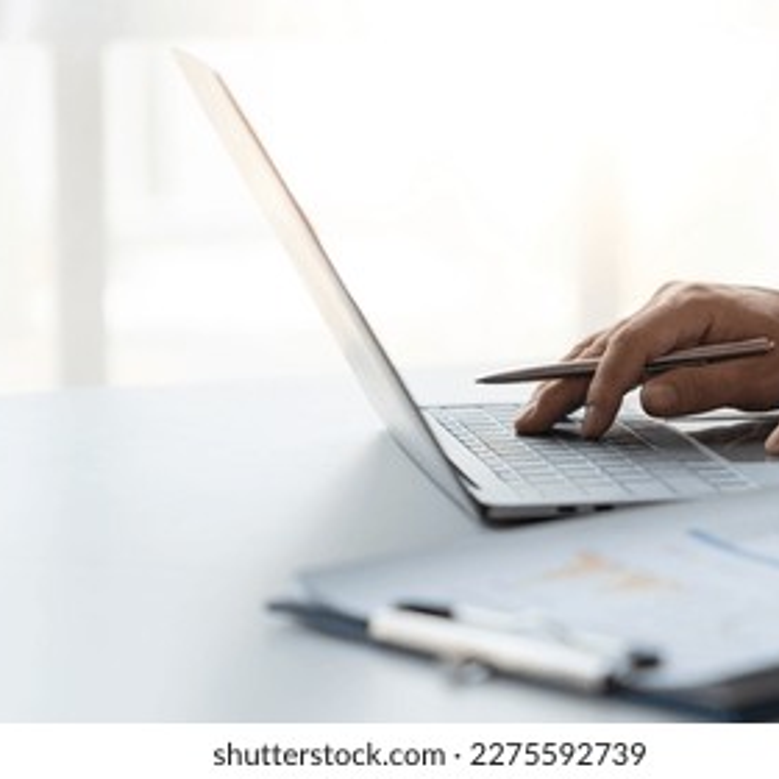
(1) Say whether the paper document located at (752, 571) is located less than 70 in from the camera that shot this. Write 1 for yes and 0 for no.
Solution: 1
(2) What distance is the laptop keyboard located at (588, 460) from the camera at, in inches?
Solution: 54.9 in
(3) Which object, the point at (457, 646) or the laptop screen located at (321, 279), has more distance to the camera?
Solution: The laptop screen located at (321, 279)
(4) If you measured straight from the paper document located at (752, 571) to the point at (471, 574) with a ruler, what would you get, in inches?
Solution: 3.5 in
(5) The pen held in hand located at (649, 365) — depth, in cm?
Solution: 149.2 cm
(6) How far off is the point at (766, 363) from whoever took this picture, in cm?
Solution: 154.6 cm
